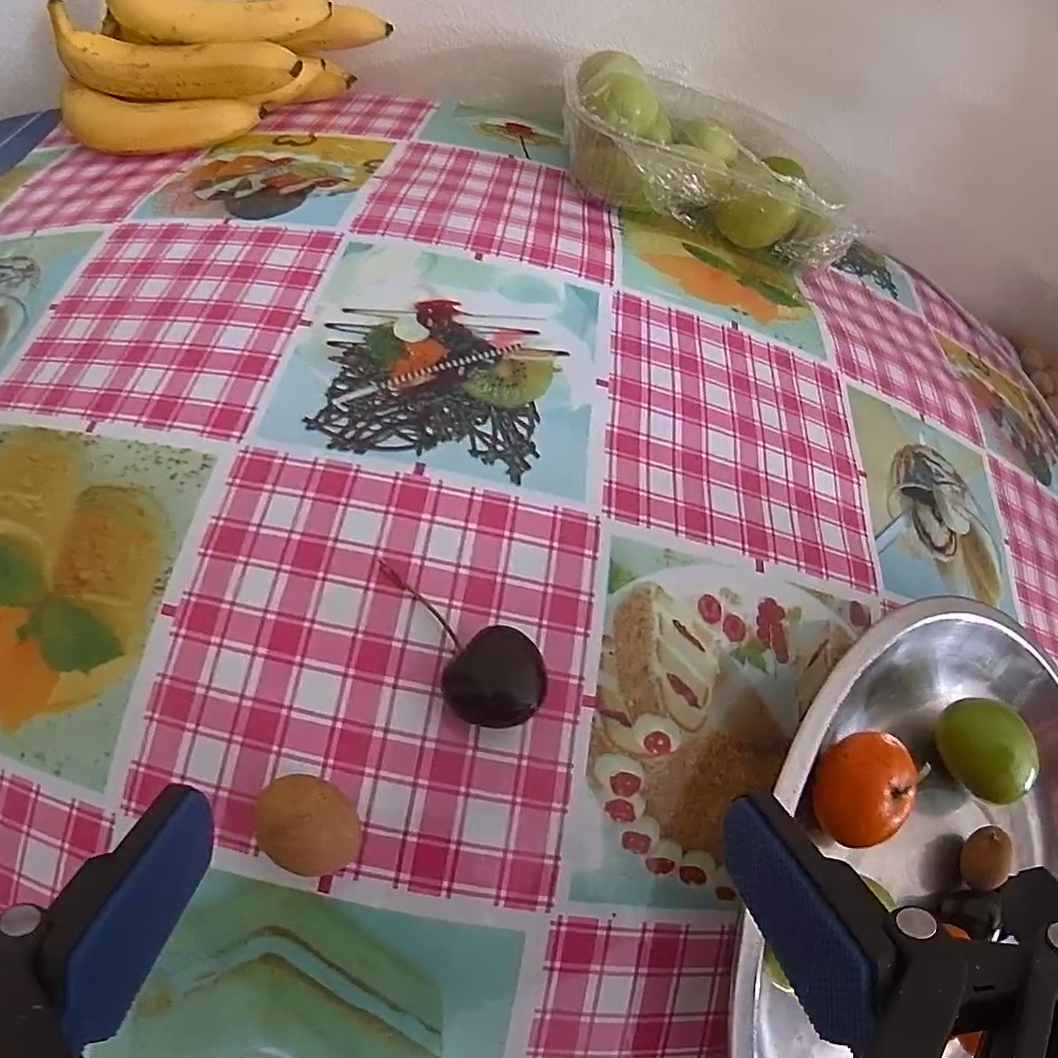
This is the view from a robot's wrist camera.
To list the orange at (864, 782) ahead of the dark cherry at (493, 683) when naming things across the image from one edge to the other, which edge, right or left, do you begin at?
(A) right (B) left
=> A
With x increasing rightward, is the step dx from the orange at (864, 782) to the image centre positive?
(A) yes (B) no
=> B
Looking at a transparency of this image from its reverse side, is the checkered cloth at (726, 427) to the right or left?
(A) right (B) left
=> B
